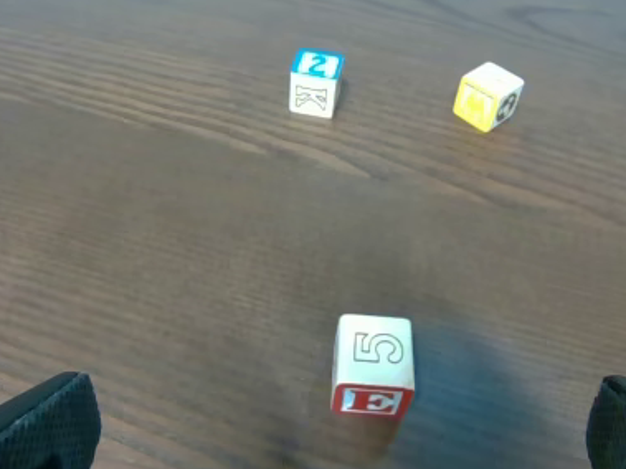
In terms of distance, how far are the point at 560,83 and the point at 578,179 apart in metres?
0.11

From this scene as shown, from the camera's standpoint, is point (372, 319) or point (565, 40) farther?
point (565, 40)

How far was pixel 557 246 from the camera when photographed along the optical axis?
28.9 centimetres

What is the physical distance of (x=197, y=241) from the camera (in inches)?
10.93

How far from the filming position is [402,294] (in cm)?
26.4

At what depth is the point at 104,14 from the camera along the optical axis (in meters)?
0.41

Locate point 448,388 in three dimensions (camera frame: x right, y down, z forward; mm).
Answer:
(59, 67, 234)

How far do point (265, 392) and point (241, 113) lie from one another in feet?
0.62

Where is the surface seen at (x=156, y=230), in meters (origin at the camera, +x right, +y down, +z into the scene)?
(-0.080, -0.002, 0.281)

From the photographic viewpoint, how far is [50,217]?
0.28 metres

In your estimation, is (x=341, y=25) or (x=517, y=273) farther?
(x=341, y=25)

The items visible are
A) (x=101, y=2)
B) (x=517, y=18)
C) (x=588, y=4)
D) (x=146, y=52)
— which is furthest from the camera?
(x=588, y=4)

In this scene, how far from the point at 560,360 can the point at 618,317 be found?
45mm

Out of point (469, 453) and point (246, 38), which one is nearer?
point (469, 453)

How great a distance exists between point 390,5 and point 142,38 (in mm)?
208

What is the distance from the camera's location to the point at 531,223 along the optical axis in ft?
0.98

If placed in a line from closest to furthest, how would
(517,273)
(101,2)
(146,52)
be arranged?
1. (517,273)
2. (146,52)
3. (101,2)

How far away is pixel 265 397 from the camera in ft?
0.74

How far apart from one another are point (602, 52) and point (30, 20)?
45.4 centimetres

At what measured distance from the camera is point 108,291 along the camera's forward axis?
256 millimetres

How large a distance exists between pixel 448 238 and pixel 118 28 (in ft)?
0.96

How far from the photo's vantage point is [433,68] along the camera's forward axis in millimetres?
395

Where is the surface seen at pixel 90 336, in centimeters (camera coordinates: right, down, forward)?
(-9.7, 4.4, 24.1)
